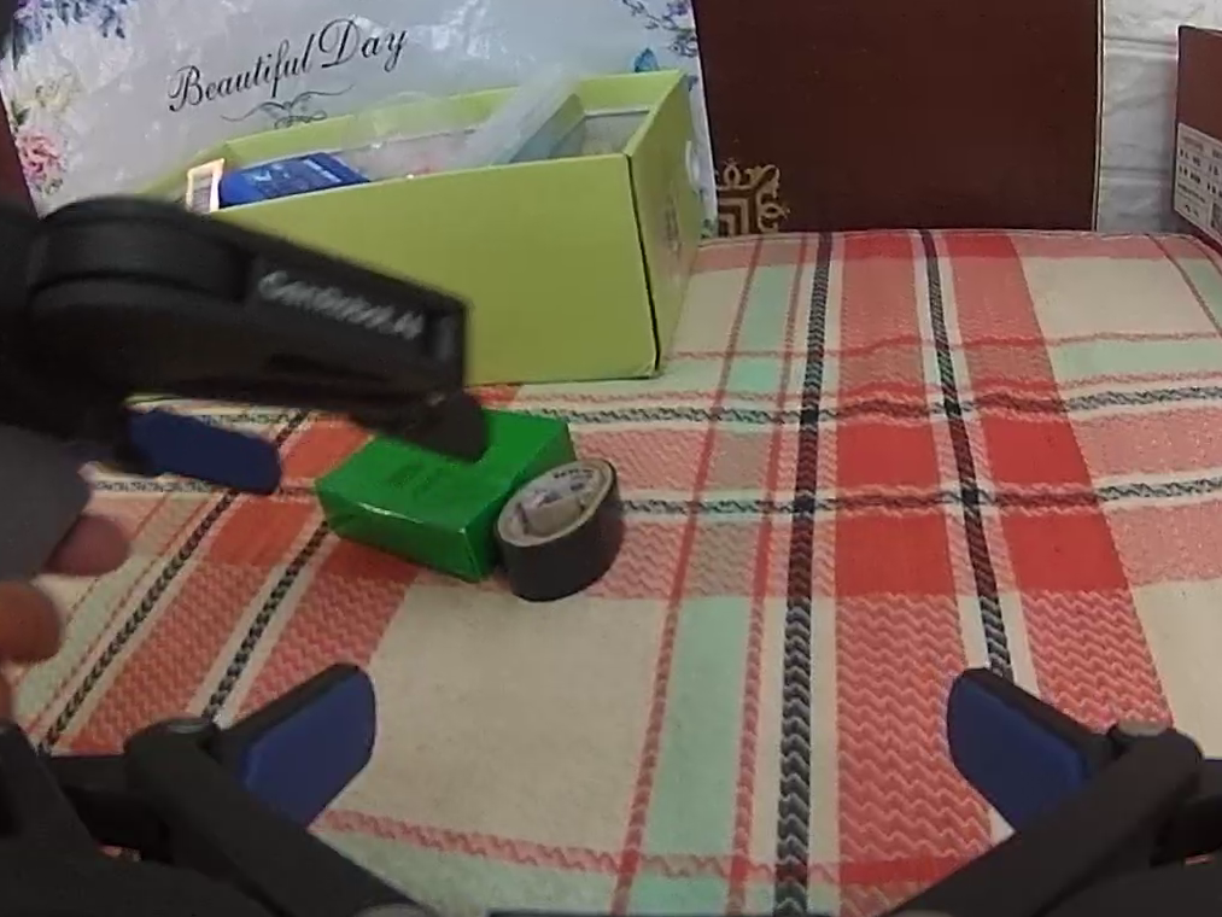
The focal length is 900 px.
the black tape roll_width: 3.7 centimeters.
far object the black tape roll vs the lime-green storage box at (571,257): The lime-green storage box.
